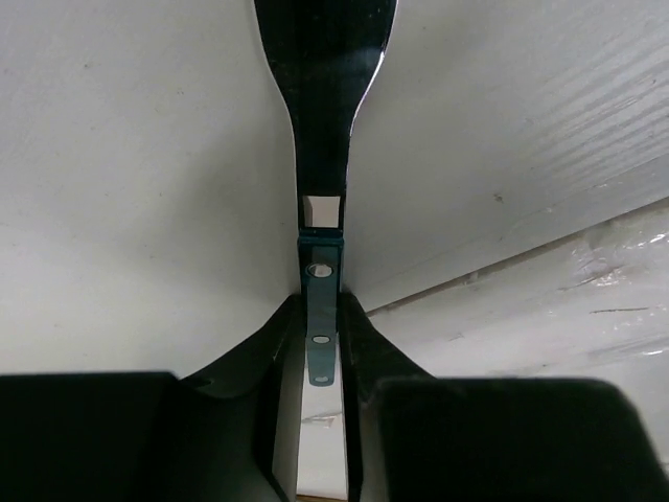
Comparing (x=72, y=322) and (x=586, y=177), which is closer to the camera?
(x=586, y=177)

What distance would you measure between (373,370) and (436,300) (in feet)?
0.234

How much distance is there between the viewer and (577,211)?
4.21 inches

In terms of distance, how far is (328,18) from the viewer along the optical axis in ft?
0.225

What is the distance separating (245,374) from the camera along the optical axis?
0.076 meters

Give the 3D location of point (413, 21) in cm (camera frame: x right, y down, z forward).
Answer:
(1.3, -4.0, 6.9)

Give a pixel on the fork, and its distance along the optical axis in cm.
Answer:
(323, 225), 11.1 cm

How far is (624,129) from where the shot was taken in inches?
3.39

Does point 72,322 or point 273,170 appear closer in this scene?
point 273,170

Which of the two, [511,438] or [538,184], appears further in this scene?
[538,184]

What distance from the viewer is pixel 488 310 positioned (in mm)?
148

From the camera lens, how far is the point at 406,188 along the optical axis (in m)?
0.101

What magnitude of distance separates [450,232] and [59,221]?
10.9cm

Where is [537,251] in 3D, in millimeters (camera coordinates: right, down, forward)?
(59, -2, 121)

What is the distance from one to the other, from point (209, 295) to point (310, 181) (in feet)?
0.222

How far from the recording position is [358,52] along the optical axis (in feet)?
0.241

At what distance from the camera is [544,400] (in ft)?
0.106
